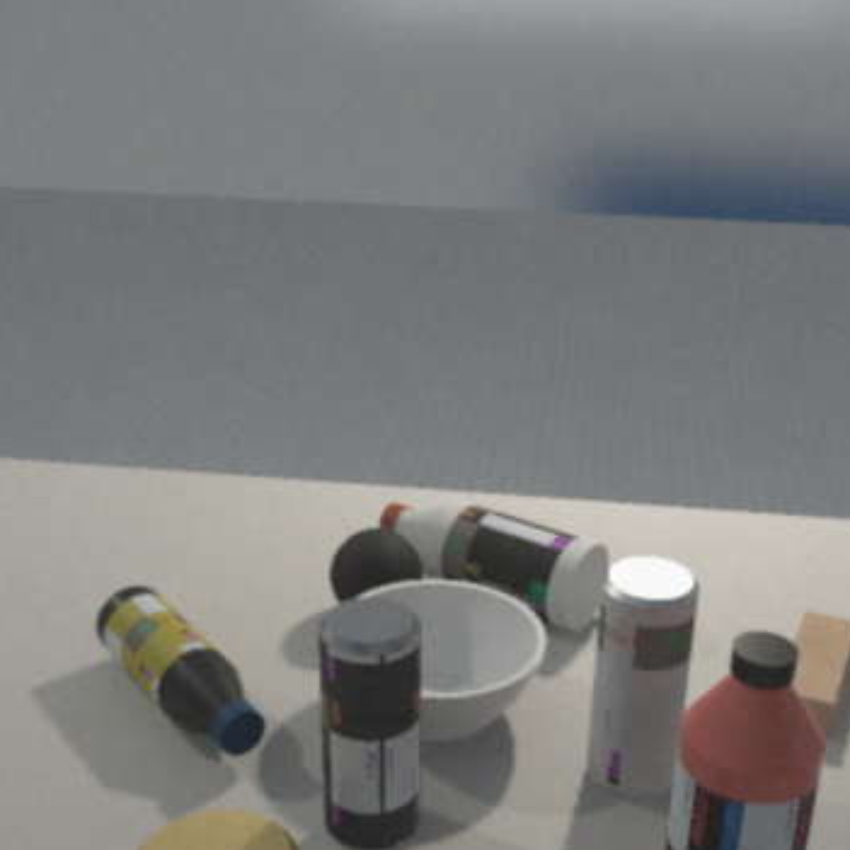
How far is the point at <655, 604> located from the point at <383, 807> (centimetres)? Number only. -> 18.0
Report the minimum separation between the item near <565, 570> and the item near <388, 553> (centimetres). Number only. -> 1.1
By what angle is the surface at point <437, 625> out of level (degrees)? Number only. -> 59
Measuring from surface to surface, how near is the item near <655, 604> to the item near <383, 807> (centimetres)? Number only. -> 10.6
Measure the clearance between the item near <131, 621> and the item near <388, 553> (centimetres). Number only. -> 10.4
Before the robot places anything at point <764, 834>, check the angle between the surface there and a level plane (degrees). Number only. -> 90
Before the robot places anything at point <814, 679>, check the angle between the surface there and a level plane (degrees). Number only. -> 0
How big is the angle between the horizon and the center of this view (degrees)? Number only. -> 22
